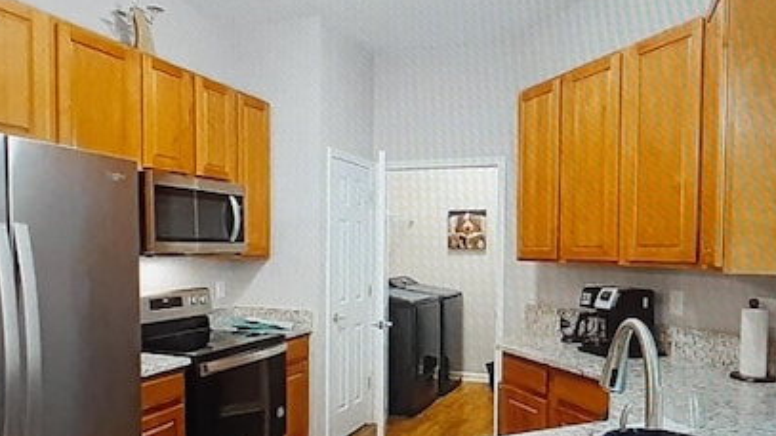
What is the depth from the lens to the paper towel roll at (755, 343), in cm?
194.7
